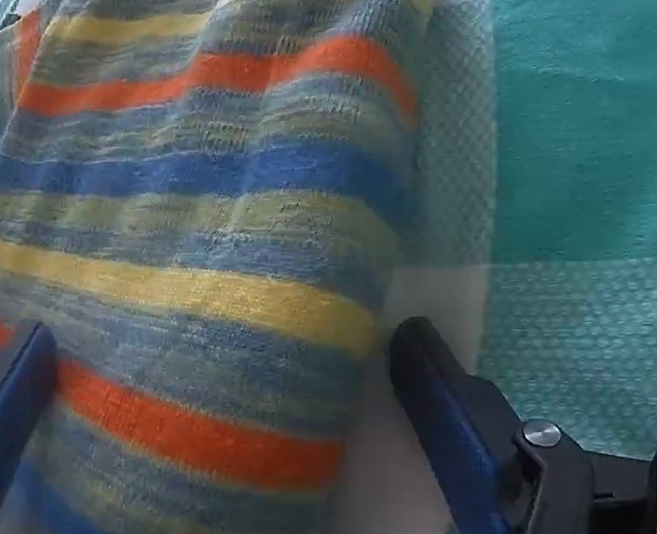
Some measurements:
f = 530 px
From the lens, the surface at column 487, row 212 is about 98 millimetres away.
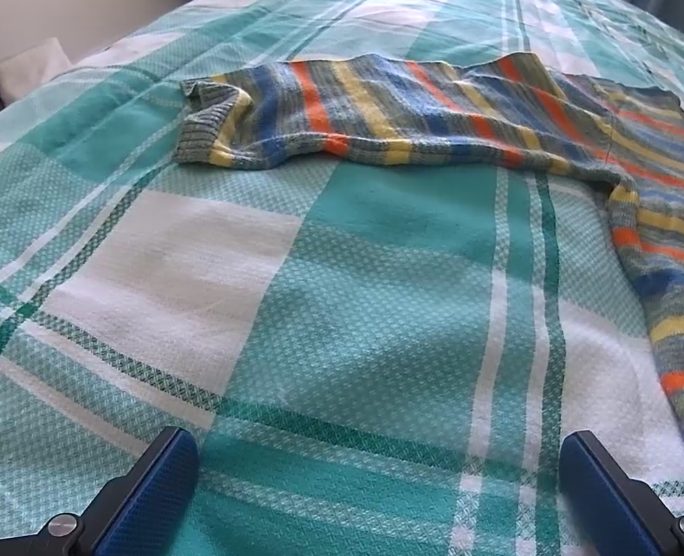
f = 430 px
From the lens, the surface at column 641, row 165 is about 201 millimetres away.
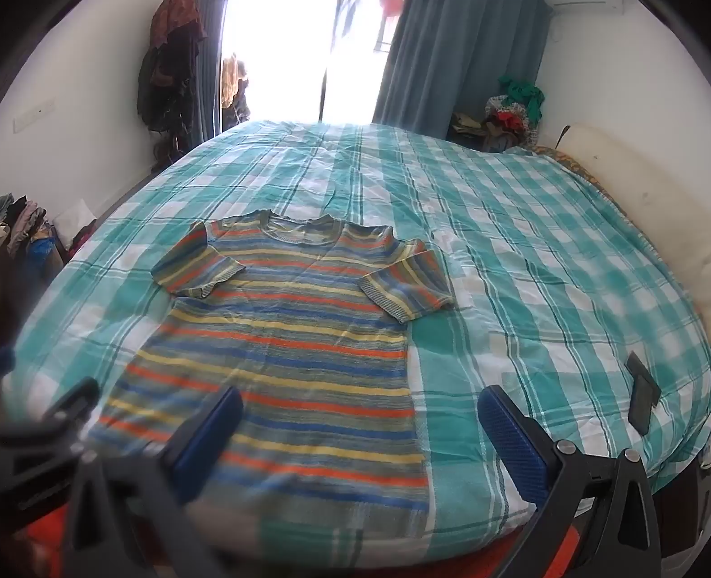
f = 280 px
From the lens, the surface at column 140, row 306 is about 324 millimetres away.
